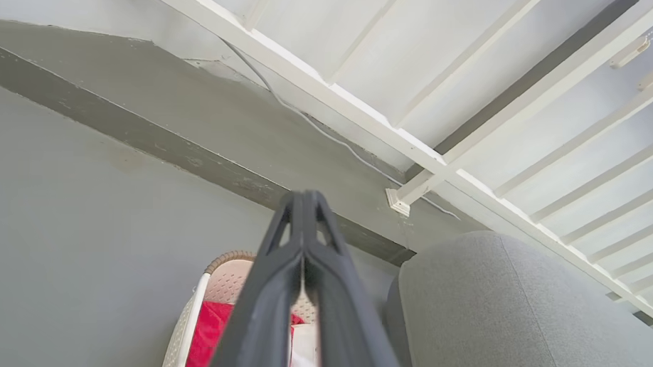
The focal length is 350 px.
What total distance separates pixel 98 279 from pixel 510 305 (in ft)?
1.98

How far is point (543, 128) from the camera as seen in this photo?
1.09 meters

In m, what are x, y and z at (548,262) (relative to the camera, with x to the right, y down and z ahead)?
(0.394, 0.140, 0.655)

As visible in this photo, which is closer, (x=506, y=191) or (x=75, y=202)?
(x=75, y=202)

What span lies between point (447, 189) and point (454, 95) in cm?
32.6

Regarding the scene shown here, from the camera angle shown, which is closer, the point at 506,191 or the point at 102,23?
the point at 102,23

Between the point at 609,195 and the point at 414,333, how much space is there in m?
0.90

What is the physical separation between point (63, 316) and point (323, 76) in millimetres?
601

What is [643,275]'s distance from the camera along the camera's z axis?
1357 mm

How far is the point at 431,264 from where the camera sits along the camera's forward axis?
2.259ft

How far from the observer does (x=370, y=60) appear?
3.251 feet

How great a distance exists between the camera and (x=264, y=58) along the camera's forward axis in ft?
2.19

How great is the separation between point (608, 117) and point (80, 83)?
3.706 ft

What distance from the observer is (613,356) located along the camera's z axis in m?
0.54

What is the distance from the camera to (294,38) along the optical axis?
91.5cm

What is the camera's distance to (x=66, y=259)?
444 millimetres

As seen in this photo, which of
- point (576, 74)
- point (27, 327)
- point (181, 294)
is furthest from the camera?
point (576, 74)

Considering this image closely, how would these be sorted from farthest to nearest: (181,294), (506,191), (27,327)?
(506,191), (181,294), (27,327)

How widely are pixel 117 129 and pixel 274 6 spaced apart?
49.1 cm

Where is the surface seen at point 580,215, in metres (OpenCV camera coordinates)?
(0.818, 0.105, 1.192)

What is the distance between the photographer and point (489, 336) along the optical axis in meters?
0.54

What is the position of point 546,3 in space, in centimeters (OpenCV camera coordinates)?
(55.1, -45.2, 91.3)
